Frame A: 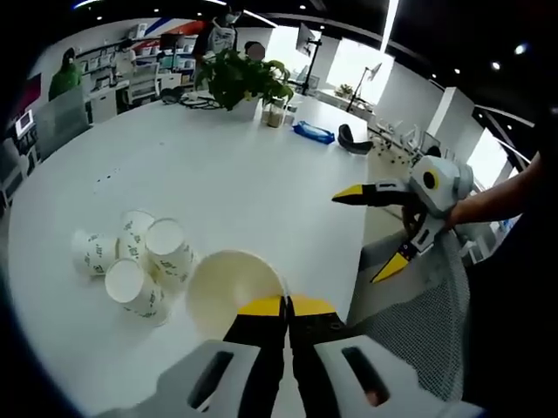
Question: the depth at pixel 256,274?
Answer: Its depth is about 11.3 centimetres.

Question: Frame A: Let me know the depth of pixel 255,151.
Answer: 52.5 centimetres from the camera.

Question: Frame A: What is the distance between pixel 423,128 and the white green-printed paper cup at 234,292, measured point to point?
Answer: About 602.1 centimetres.

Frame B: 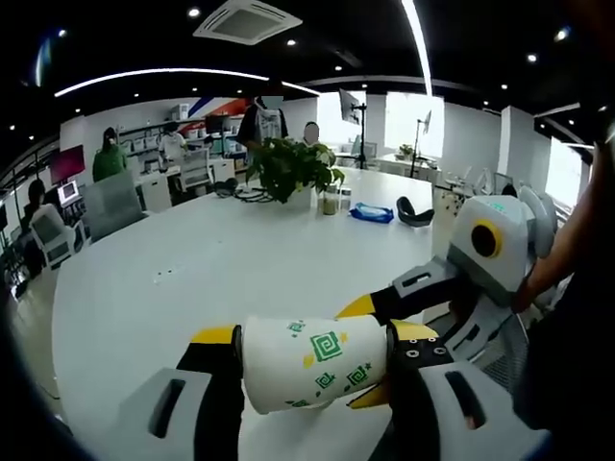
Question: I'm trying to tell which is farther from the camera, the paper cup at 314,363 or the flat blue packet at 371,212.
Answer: the flat blue packet

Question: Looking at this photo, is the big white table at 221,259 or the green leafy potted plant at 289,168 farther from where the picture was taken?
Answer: The green leafy potted plant lies farther out.

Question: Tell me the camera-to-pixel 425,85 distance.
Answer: Pixel 425,85 sits about 372.9 centimetres away.

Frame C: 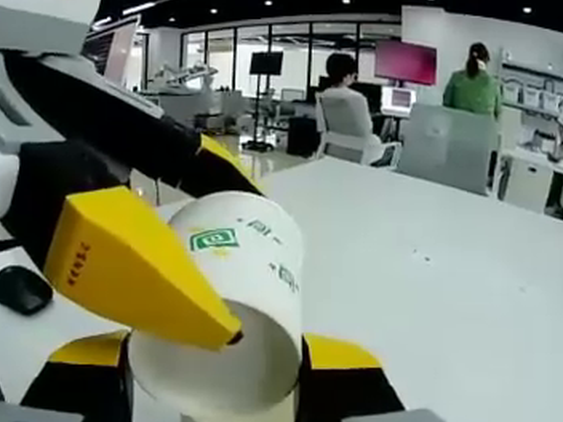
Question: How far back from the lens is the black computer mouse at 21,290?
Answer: Roughly 31.7 centimetres from the viewpoint.

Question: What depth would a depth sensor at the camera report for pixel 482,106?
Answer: Approximately 198.5 centimetres.

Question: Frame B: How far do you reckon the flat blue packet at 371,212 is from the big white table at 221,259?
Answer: Estimated: 58.1 centimetres.

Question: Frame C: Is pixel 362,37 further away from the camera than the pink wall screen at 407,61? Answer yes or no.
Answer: Yes

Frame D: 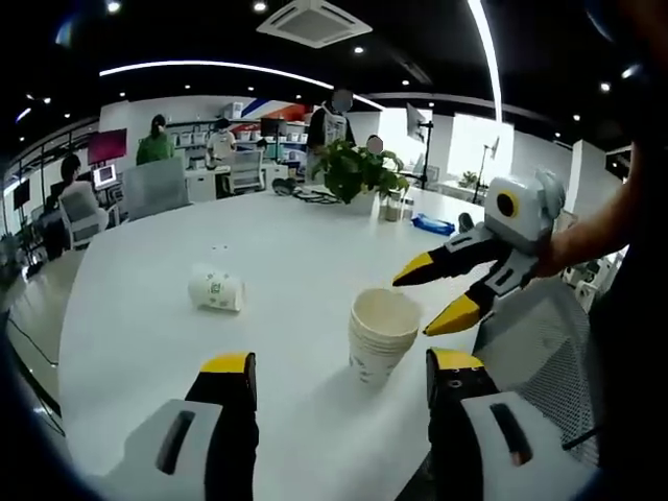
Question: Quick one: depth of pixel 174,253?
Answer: Roughly 48.6 centimetres.

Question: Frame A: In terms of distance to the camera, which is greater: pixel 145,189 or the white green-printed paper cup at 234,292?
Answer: Farther: pixel 145,189

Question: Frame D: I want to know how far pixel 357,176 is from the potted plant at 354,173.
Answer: Close to 3.5 centimetres.

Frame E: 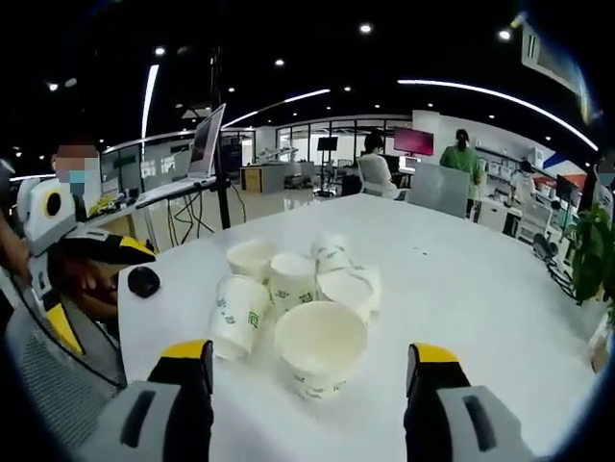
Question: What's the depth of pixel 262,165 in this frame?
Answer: Looks like 468.6 centimetres.

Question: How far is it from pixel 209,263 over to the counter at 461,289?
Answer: About 53.2 centimetres, straight-line.

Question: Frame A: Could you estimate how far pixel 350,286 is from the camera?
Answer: 28.5 centimetres, roughly.

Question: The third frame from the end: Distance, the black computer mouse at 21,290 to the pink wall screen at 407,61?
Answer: roughly 318.3 centimetres

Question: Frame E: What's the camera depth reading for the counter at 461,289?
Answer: About 31.1 centimetres from the camera.

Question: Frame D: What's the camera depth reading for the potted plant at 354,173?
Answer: That's 78.5 centimetres.

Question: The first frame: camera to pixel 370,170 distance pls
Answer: Estimated at 260.0 centimetres.

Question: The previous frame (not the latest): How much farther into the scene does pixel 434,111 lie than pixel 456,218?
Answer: Close to 375.7 centimetres.

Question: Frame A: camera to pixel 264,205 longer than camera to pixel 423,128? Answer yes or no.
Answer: No

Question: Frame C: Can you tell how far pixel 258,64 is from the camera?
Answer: That's 444.3 centimetres.

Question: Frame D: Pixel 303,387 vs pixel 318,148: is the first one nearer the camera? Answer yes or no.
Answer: Yes

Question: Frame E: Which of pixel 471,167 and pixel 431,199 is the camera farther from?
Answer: Pixel 471,167 is further.

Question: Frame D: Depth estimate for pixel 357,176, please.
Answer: 81.7 centimetres, roughly.

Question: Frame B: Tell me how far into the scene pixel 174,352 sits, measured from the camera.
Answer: Around 25.4 centimetres.

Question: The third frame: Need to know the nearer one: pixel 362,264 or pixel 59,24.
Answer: Looks like pixel 59,24.

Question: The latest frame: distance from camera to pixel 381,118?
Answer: Approximately 449.6 centimetres.

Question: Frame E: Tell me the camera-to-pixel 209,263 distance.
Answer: It's roughly 41.1 centimetres from the lens.

